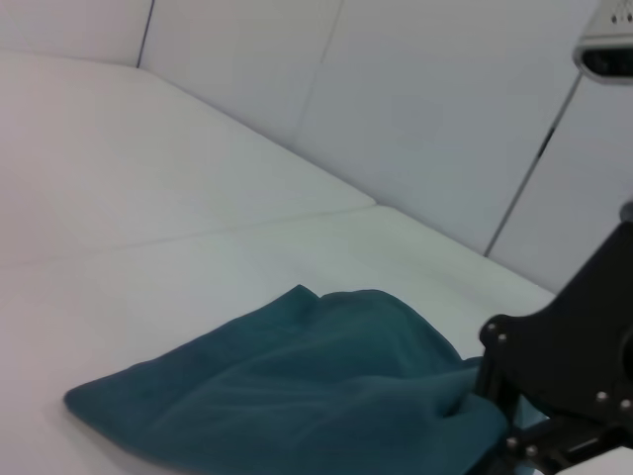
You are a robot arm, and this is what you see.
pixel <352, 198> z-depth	0.913 metres
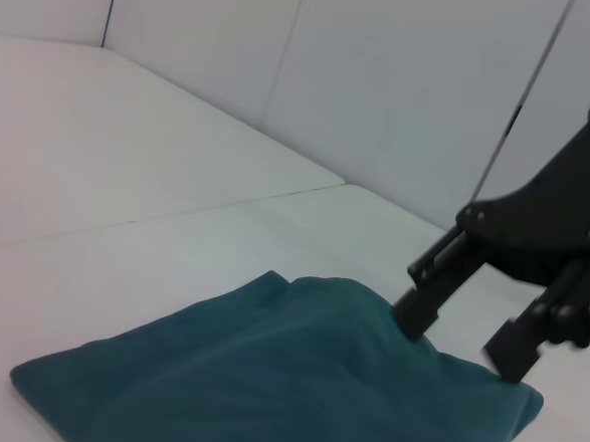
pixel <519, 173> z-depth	0.828 metres
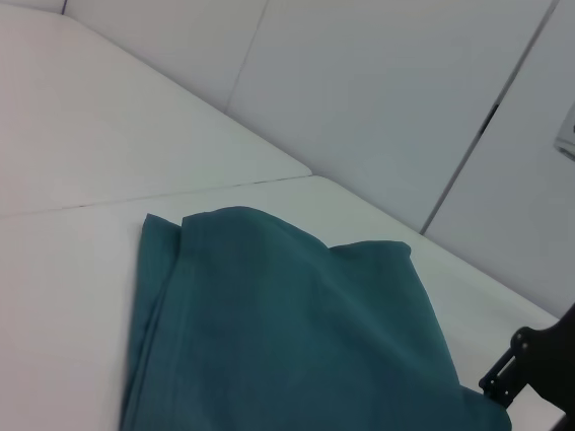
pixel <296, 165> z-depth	0.917 metres
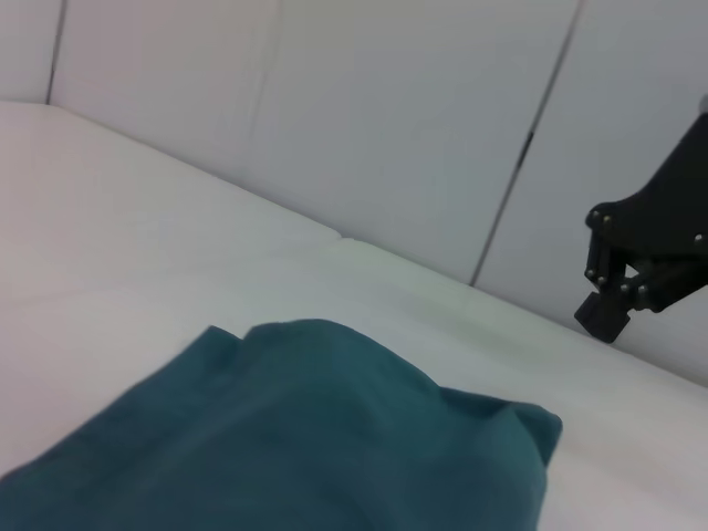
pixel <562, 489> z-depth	0.441 metres
